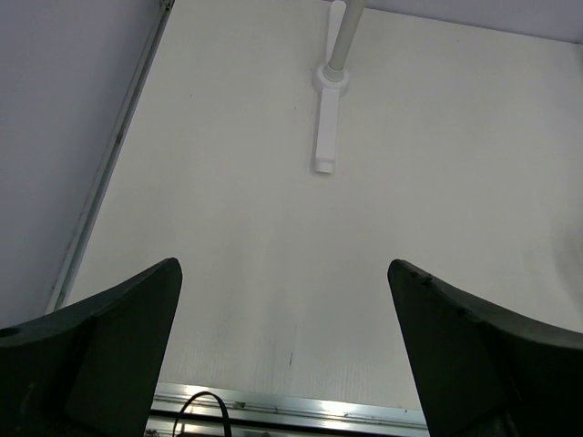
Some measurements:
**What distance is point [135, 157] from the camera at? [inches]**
20.4 inches

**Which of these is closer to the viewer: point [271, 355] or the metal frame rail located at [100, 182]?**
Point [271, 355]

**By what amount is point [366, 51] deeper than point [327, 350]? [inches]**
8.2 inches

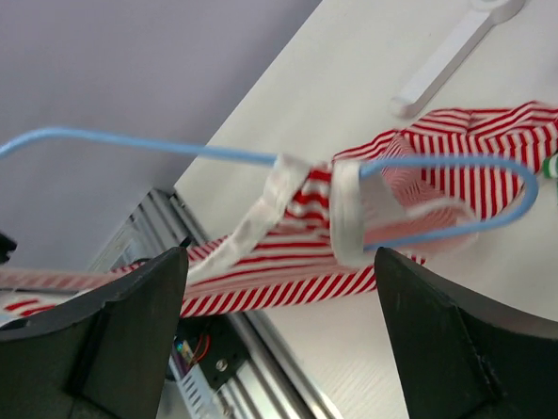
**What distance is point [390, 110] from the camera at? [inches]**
19.0 inches

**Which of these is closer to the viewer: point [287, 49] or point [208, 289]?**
Point [208, 289]

